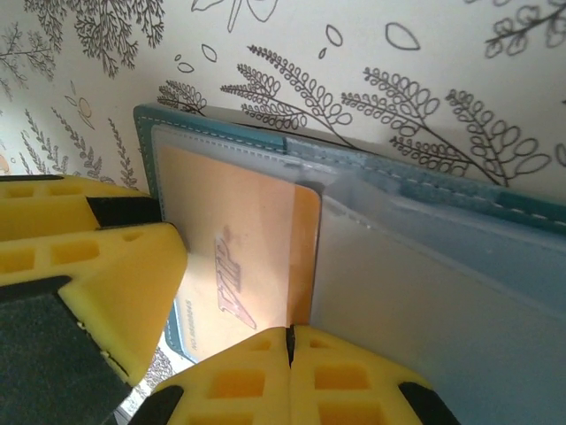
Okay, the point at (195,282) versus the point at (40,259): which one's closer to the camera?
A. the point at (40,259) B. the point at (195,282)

A

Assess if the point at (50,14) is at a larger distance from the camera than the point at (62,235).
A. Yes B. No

A

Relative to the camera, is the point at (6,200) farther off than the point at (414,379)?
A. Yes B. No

A

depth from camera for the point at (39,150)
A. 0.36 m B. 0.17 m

B

